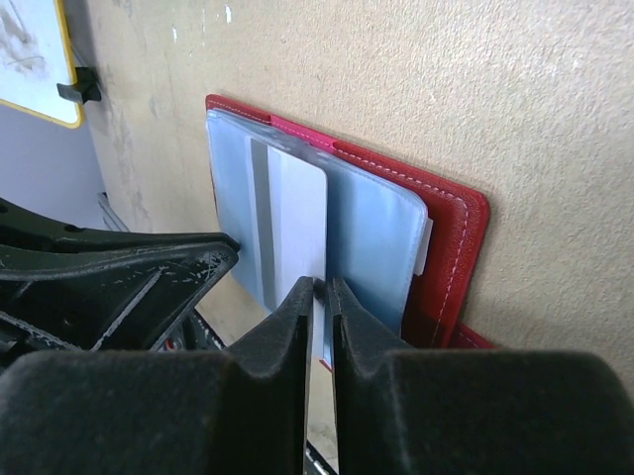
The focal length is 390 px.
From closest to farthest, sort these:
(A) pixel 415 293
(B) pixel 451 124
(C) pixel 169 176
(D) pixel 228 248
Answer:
(B) pixel 451 124
(A) pixel 415 293
(D) pixel 228 248
(C) pixel 169 176

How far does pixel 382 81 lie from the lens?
0.372 ft

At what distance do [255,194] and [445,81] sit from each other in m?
0.097

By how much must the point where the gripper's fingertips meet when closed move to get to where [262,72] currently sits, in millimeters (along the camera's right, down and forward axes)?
(-25, -87, 13)

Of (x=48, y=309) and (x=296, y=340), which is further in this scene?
(x=48, y=309)

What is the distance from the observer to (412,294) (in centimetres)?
12.3

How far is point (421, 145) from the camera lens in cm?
10.9

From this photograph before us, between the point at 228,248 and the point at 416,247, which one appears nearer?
the point at 416,247

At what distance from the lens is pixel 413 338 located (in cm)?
12.9

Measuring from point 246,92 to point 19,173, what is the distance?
56.1 centimetres

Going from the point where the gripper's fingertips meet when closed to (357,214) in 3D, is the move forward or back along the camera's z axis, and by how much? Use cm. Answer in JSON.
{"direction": "back", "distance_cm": 2.5}

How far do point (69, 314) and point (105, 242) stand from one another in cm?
3.6

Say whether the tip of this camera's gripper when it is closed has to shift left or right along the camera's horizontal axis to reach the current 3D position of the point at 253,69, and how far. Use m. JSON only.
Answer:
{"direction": "left", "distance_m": 0.029}

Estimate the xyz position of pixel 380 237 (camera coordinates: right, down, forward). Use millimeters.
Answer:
(17, -2, 118)

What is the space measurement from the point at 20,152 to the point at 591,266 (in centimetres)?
69.5

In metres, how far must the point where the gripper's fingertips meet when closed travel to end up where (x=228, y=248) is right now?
0.062

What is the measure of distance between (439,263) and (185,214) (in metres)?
0.241

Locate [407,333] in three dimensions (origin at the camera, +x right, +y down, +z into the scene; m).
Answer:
(0.028, 0.031, 0.131)

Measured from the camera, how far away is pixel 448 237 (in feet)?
0.350

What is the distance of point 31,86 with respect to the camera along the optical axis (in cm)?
41.8

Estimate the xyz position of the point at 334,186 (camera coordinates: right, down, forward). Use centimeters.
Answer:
(0.4, -1.9, 13.0)

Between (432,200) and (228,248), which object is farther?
(228,248)

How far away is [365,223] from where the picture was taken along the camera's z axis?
12.2 centimetres

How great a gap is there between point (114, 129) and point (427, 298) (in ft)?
1.394

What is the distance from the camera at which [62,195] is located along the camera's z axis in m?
0.606

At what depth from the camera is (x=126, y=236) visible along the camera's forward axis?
194mm

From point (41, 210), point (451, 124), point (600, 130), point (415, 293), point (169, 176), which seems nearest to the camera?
point (600, 130)
